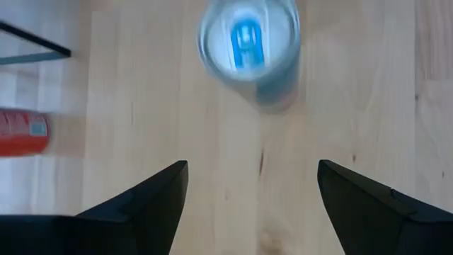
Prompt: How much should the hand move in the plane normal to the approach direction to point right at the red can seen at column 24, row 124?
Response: It's 26.8 centimetres left and 3.5 centimetres down.

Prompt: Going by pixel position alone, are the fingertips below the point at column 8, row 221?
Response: No.

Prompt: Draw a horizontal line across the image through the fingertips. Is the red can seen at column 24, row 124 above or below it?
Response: The red can seen at column 24, row 124 appears above the fingertips in the image.

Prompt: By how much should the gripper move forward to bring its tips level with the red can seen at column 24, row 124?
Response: About 17.3 centimetres, forward only.

